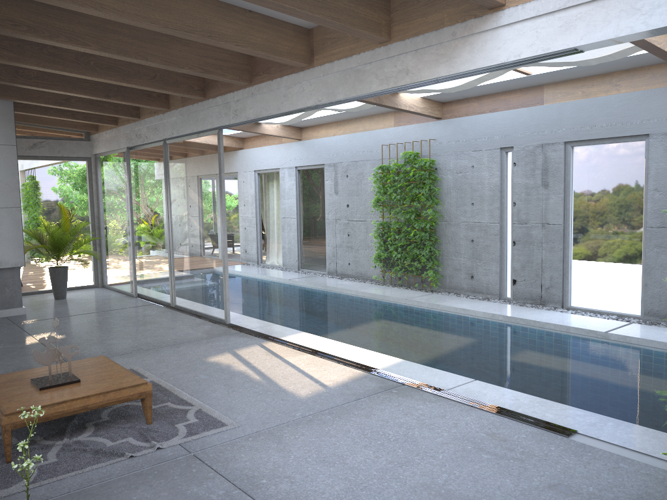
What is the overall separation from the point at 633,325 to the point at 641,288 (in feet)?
2.02

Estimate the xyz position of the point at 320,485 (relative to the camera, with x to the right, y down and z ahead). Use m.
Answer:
(-0.08, 1.45, 3.56)

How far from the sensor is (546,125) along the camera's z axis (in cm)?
864

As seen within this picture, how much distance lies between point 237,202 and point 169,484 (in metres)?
12.8

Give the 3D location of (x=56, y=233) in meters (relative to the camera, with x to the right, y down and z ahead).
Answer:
(-5.05, -0.30, 10.55)

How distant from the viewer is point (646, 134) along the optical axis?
7.60 metres

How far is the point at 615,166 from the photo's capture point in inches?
314

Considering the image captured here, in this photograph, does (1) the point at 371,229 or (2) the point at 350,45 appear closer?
(2) the point at 350,45

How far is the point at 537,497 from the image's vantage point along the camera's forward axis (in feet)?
11.0

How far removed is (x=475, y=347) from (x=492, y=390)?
1.72 metres

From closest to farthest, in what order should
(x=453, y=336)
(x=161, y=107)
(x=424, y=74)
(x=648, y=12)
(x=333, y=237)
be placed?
1. (x=648, y=12)
2. (x=424, y=74)
3. (x=453, y=336)
4. (x=161, y=107)
5. (x=333, y=237)

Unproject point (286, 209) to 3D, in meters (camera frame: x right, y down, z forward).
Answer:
(-1.13, -0.97, 14.03)

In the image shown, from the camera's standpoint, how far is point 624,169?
789 cm

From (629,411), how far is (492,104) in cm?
596

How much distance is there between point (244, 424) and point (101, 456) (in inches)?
41.4

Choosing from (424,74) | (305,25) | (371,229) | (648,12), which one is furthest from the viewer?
(371,229)

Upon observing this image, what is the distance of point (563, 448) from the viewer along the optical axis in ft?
13.1

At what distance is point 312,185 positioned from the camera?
523 inches

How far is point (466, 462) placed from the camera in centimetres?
382

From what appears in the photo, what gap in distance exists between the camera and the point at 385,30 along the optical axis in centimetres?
507

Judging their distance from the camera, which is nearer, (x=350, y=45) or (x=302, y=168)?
(x=350, y=45)

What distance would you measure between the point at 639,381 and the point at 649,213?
2.96 metres

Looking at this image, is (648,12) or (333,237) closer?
(648,12)
